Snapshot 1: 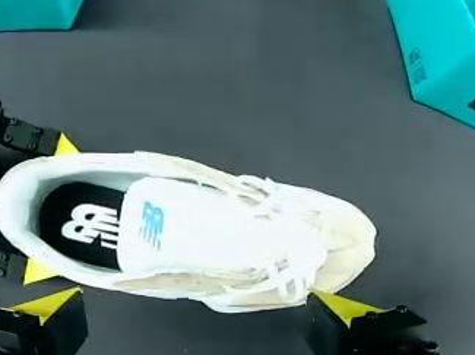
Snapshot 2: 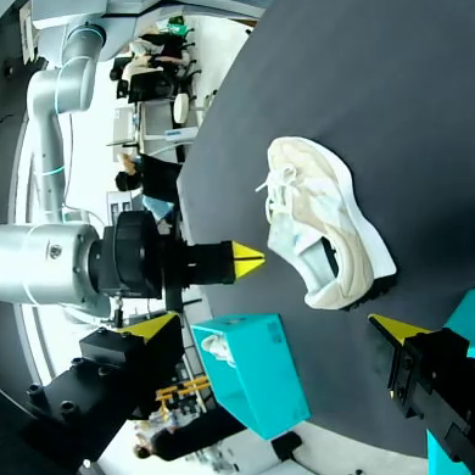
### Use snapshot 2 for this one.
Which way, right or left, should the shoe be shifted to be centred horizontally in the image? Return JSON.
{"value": "left"}

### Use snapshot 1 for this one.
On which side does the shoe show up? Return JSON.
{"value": "left"}

